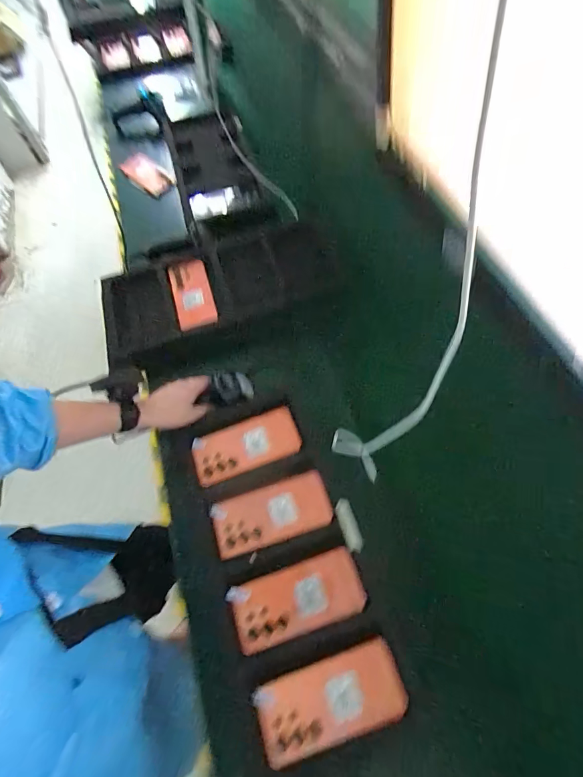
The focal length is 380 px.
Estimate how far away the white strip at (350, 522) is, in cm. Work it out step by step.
Edge pixels: (339, 499), (358, 553)
True span ≈ 8.3 cm
Span in the image = √((358 - 339)² + (553 - 499)²) = 57 px
Depth = focal length · true span / span in the image = 380 · 8.3 / 57 = 55.3 cm
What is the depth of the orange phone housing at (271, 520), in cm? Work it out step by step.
Edge pixels: (215, 536), (328, 495)
True span ≈ 18.0 cm
Span in the image = √((328 - 215)² + (536 - 495)²) = 120 px
Depth = focal length · true span / span in the image = 380 · 18.0 / 120 = 57.0 cm
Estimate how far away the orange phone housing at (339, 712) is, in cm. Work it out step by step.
Edge pixels: (260, 732), (399, 674)
True span ≈ 18.6 cm
Span in the image = √((399 - 260)² + (732 - 674)²) = 151 px
Depth = focal length · true span / span in the image = 380 · 18.6 / 151 = 46.8 cm
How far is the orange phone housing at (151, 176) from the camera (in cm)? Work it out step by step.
Edge pixels: (129, 157), (165, 193)
True span ≈ 13.9 cm
Span in the image = √((165 - 129)² + (193 - 157)²) = 51 px
Depth = focal length · true span / span in the image = 380 · 13.9 / 51 = 103.6 cm
